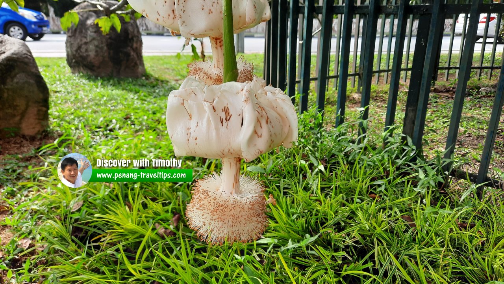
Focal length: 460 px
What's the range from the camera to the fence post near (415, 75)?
373cm

